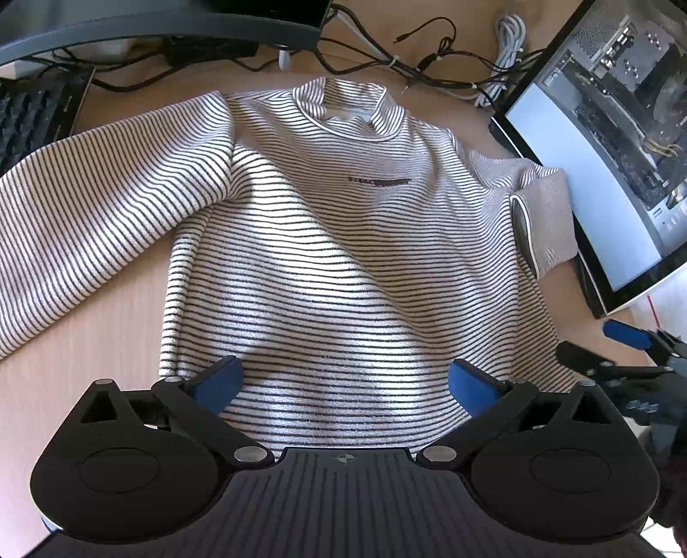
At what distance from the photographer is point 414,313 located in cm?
19.8

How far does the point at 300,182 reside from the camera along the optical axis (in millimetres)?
210

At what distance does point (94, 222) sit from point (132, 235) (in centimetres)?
3.3

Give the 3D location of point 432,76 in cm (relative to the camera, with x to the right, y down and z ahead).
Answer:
(13.6, -31.9, 40.8)

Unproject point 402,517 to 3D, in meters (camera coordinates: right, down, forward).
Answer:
(0.010, 0.040, 0.043)

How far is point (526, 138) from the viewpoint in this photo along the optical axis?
39.9 cm

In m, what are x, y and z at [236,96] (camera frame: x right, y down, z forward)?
(-0.094, -0.163, 0.236)

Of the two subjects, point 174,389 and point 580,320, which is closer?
point 174,389

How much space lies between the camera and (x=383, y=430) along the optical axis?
0.160 meters

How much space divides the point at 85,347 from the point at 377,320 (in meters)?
0.164

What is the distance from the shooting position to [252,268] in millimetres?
176

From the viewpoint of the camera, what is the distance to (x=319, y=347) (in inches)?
6.64

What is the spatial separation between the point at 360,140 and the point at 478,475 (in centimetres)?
27.4

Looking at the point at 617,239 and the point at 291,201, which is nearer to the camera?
the point at 291,201

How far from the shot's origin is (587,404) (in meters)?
0.073

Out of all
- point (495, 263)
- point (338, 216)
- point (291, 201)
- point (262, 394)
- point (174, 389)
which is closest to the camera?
point (174, 389)

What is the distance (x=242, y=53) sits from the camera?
0.284 m

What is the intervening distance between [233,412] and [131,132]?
19.1cm

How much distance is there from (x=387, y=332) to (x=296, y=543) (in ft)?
0.469

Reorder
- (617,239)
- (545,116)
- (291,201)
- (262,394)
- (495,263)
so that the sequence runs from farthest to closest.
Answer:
(545,116) → (617,239) → (495,263) → (291,201) → (262,394)

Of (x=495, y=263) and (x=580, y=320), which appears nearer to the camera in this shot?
(x=495, y=263)

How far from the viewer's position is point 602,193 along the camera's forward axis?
0.298 metres

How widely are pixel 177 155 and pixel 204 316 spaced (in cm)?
11.2
